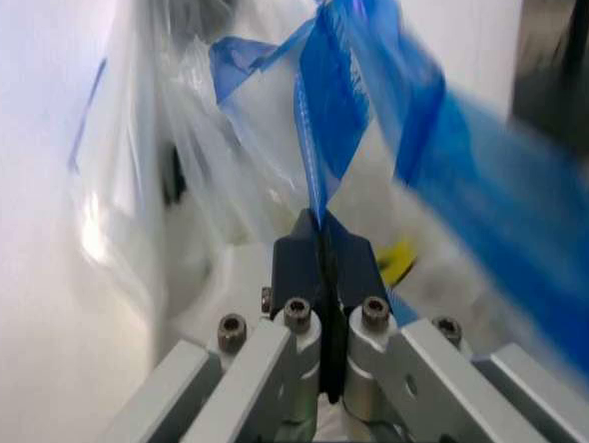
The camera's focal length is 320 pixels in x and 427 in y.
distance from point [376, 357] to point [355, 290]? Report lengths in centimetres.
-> 1.8 centimetres
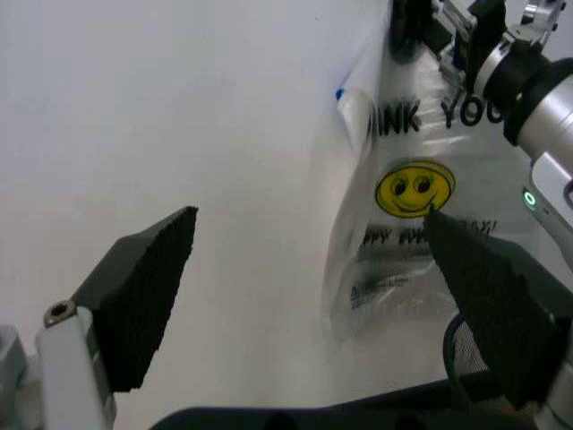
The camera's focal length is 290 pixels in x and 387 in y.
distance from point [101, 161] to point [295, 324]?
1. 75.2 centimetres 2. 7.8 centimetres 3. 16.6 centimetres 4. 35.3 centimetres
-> 4.
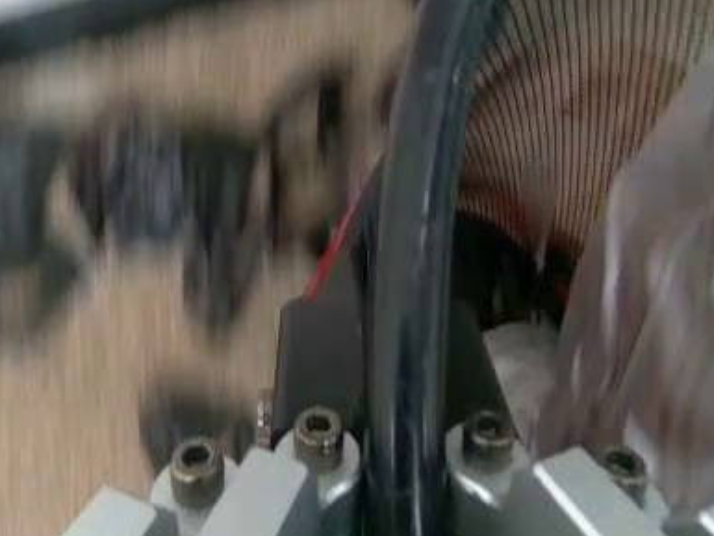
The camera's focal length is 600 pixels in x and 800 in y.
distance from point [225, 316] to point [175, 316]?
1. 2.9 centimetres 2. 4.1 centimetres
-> 1.
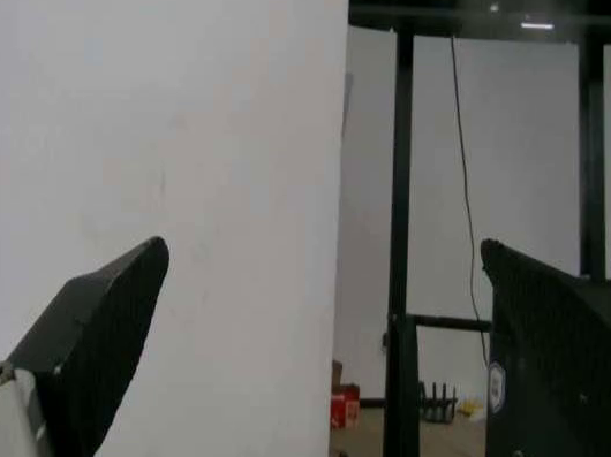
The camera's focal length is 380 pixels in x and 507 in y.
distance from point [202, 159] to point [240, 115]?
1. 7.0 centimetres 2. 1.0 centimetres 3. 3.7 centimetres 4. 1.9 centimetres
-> 1.
